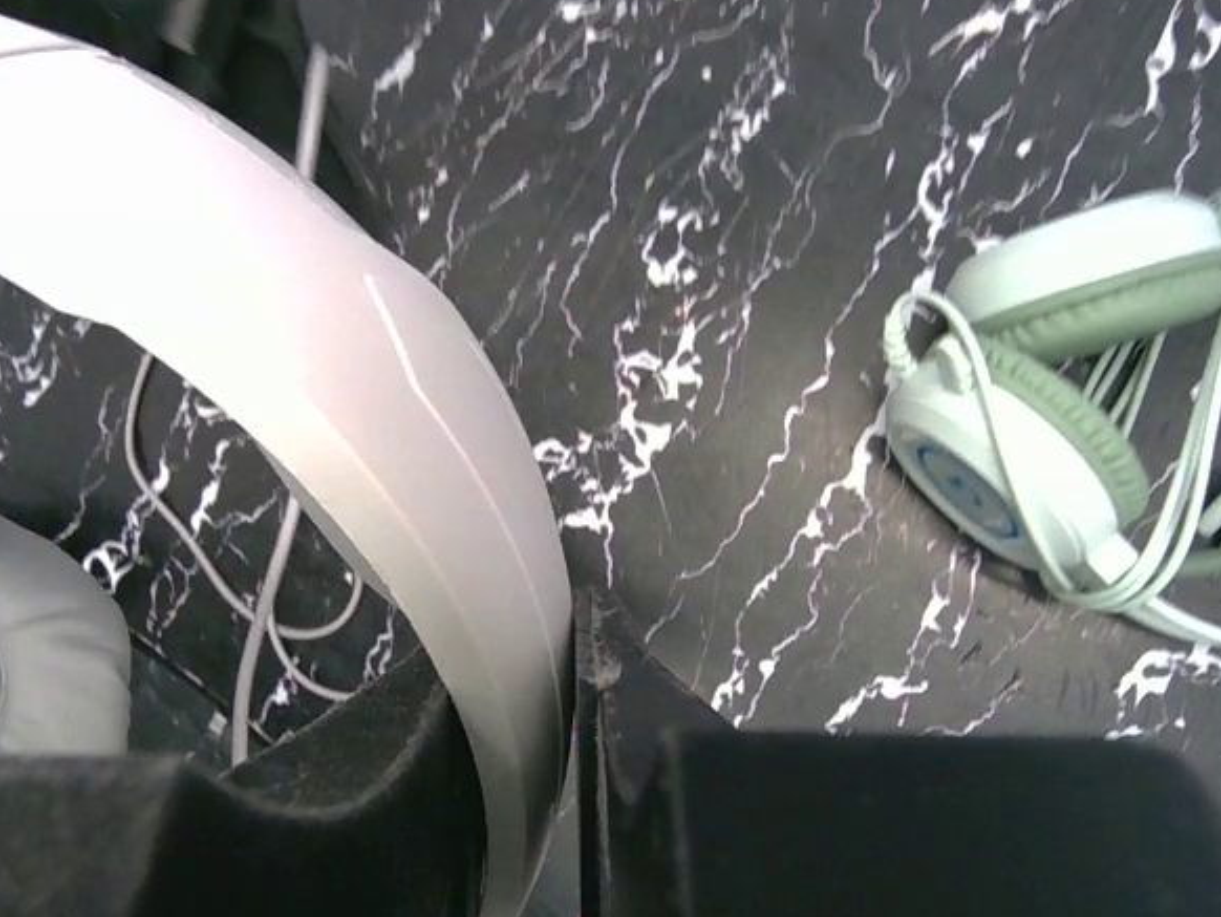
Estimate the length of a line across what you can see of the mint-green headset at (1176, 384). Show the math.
True size ≈ 17.3 cm
Endpoints: (1176, 194), (1176, 636)
Apparent size = 636 - 194 = 442 px
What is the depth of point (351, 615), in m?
0.481
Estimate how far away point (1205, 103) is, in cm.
40.1
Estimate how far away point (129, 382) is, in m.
0.525
